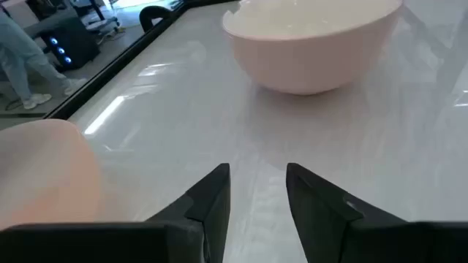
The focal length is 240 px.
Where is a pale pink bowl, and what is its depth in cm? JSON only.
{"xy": [314, 44], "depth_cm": 20.0}
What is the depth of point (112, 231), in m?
0.035
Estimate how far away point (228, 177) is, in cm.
9.2
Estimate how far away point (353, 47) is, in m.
0.202
